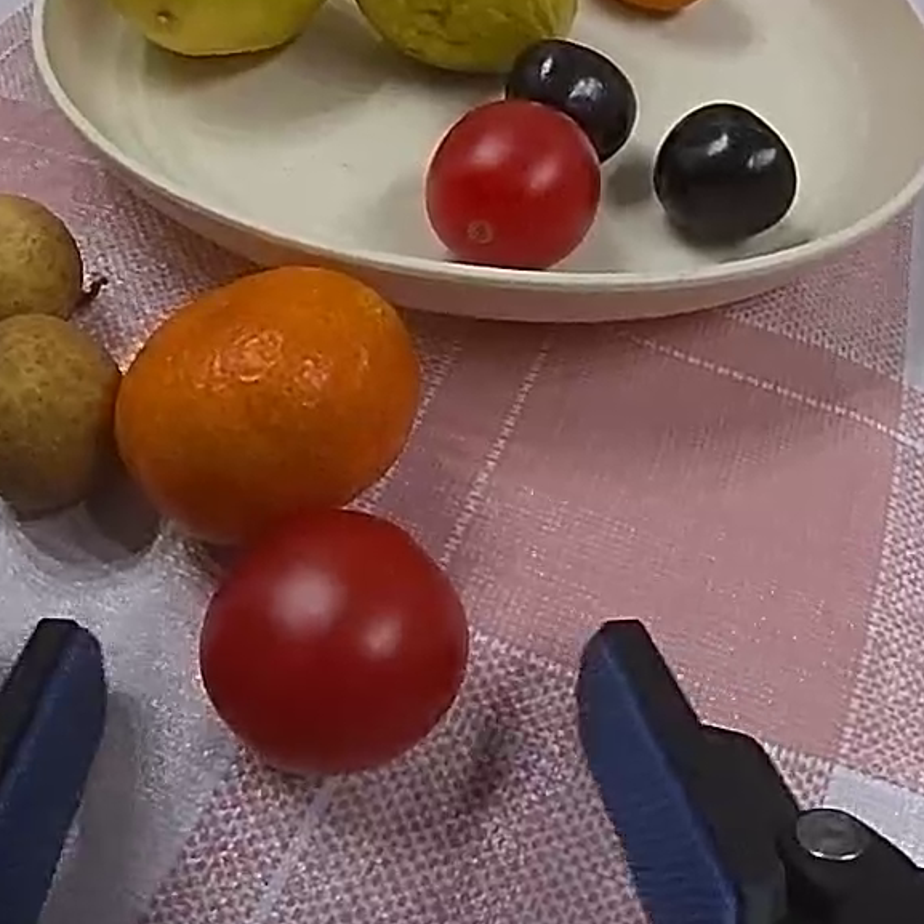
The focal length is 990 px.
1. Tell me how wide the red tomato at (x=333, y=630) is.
Best guess: 3.0cm.
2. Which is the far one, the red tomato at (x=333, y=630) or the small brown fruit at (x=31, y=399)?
The more distant is the small brown fruit.
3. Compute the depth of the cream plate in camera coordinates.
It's roughly 18.8cm from the lens.
